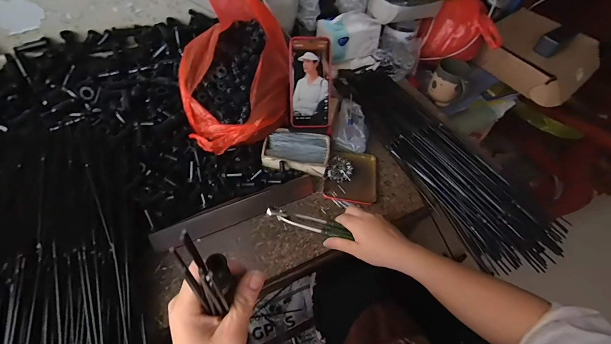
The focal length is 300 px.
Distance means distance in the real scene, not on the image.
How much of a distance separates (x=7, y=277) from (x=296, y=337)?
97.5 centimetres

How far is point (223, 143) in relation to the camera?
0.54 m

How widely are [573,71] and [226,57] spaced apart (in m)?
1.05

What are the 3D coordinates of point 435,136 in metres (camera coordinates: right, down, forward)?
(0.281, -0.076, 0.657)

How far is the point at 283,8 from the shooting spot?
0.76 metres

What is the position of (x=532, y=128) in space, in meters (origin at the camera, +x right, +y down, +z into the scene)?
(1.140, -0.220, 1.531)

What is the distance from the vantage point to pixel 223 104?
57.0 centimetres

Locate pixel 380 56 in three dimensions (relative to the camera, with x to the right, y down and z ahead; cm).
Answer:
(21.0, -32.2, 84.8)

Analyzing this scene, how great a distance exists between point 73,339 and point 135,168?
25.7 centimetres

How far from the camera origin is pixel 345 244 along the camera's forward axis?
45.0 cm

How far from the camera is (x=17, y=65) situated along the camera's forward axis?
62.8 centimetres

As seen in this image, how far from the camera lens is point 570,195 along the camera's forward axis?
1287mm

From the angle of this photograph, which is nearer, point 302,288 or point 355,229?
point 355,229

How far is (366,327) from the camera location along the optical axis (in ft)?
1.99

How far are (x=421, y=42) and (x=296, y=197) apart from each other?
612mm

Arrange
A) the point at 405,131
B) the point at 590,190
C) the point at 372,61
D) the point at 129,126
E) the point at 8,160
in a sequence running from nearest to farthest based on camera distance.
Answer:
the point at 8,160 → the point at 129,126 → the point at 405,131 → the point at 372,61 → the point at 590,190

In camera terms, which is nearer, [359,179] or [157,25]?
[359,179]

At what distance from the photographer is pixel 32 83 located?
0.63 metres

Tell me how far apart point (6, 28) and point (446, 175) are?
94.3 cm

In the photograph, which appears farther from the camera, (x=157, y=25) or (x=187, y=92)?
(x=157, y=25)

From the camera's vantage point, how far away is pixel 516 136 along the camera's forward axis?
158.1 centimetres

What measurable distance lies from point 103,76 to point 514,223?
850 millimetres

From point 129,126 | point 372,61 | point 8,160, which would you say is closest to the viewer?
point 8,160
